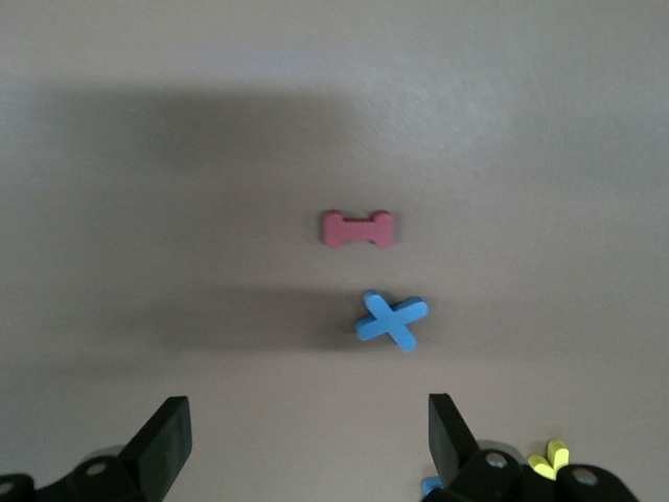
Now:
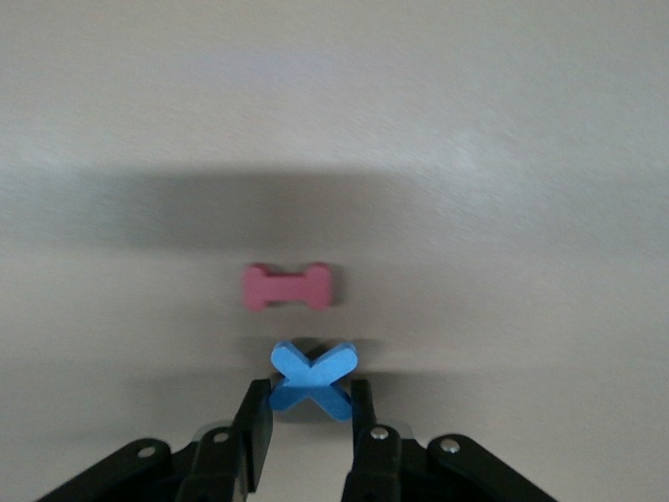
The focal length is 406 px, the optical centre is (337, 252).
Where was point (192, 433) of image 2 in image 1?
[286, 341]
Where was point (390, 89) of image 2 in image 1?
[460, 80]
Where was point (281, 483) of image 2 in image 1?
[350, 377]
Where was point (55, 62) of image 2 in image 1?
[188, 41]
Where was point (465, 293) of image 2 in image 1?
[499, 241]
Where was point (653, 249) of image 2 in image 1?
[638, 213]
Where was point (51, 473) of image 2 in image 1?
[175, 369]
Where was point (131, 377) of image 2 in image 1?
[239, 299]
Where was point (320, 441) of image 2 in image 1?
[382, 347]
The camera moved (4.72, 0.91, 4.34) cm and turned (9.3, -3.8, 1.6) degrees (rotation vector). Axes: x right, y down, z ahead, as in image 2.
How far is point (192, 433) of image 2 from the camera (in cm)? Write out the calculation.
In image 1: (286, 341)
Lens distortion: small
With the camera's turn undone = (286, 341) rotated by (-9.3, 3.8, -1.6) degrees = (315, 414)
Shift in x = 315 − 192 = 123 px
Pixels from centre = 315 − 337 = -22 px
Depth = (focal length × move right − pixels from centre × move ahead) / shift = (406 × 4.72 − (-22) × 4.34) / 123 = (1916.32 − (-95.48)) / 123 = 2011.8 / 123 = 16.4 cm
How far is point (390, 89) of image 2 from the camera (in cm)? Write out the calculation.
In image 1: (460, 80)
Lens distortion: small
With the camera's turn undone = (460, 80) rotated by (-9.3, 3.8, -1.6) degrees = (479, 147)
Shift in x = 479 − 390 = 89 px
Pixels from centre = 479 − 337 = 142 px
Depth = (focal length × move right − pixels from centre × move ahead) / shift = (406 × 4.72 − 142 × 4.34) / 89 = (1916.32 − 616.28) / 89 = 1300.04 / 89 = 14.6 cm
